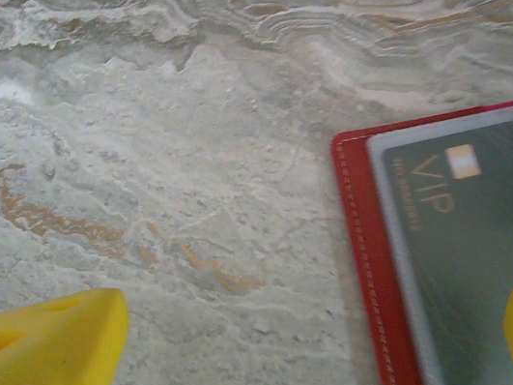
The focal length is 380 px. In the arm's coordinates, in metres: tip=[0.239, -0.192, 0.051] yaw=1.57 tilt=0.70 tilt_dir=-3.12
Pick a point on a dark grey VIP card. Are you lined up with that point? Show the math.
Dark grey VIP card: at (477, 235)
Going straight down, the gripper lands at: (317, 298)
Offset right in the image ≈ 0.052 m
Offset up in the image ≈ 0.020 m
Image right, in the arm's axes = (cos(yaw), sin(yaw)) = (cos(1.57), sin(1.57)) = (0.001, 1.000)
Image up, in the arm's axes = (-sin(yaw), cos(yaw)) = (-1.000, 0.001)
Move = offset right · image right + offset up · image up = 0.052 · (0.001, 1.000) + 0.020 · (-1.000, 0.001) = (-0.020, 0.052) m
Target = tip + move = (0.239, -0.192) + (-0.020, 0.052) = (0.219, -0.140) m
Length of the move = √((-0.020)² + 0.052²) = 0.056 m
Lined up (within 0.02 m)? 0.056 ≥ 0.02, so no
